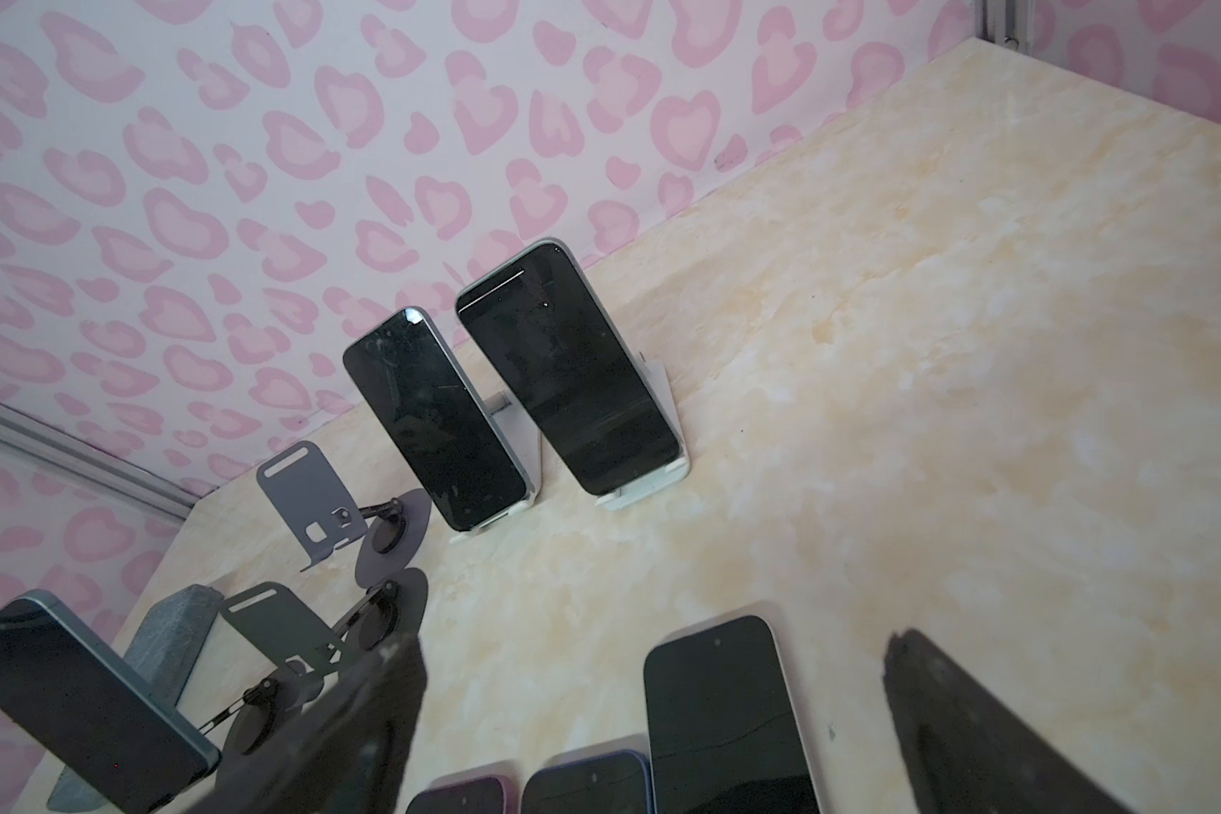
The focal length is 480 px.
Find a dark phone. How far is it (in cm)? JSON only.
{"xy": [723, 726], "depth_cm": 21.4}
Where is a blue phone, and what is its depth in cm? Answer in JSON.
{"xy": [599, 785], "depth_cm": 22.5}
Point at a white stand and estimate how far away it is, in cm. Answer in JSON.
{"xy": [651, 483], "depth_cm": 31.1}
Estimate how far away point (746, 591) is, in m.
0.253
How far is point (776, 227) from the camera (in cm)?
42.2
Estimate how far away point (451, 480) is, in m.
0.346
